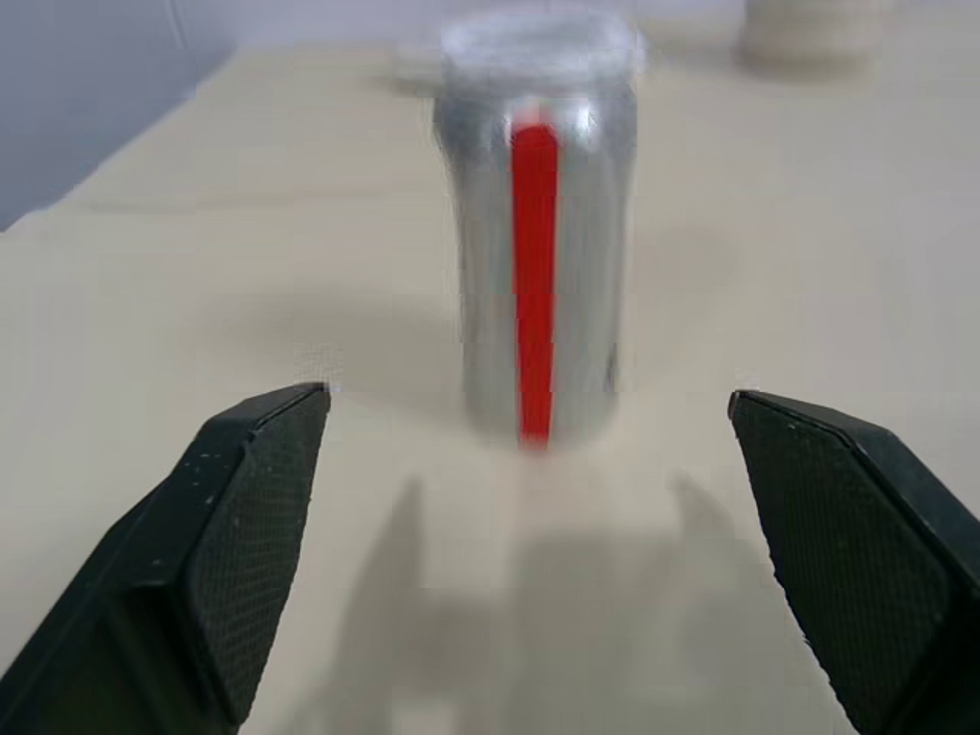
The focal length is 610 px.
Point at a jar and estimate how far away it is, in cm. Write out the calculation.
Pixel: (536, 293)
Edges: (457, 226), (624, 229)
Size in the image = √((624 - 457)² + (229 - 226)²) = 167 px
Real size ≈ 4.2 cm
Distance from the camera = focal length · real size / size in the image = 610 · 4.2 / 167 = 15.3 cm
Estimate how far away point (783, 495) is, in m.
0.09
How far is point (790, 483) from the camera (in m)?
0.08
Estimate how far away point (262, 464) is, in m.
0.07
